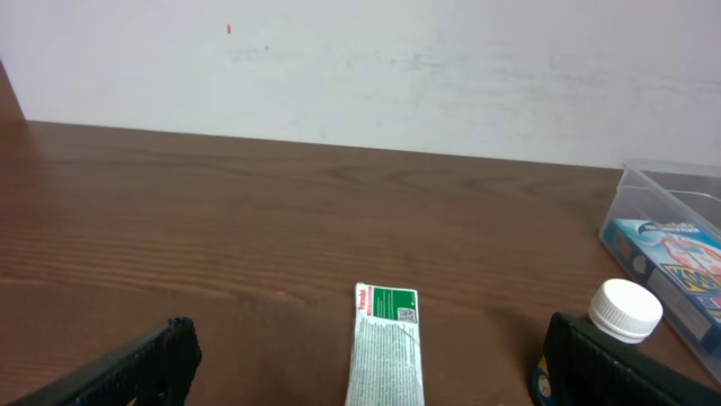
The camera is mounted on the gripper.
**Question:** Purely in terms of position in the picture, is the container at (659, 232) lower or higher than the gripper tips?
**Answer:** higher

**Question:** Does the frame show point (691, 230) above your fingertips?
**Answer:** yes

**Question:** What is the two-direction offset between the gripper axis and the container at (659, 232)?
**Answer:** right: 293 mm / down: 111 mm

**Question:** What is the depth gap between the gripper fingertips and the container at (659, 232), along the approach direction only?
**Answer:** 240 mm

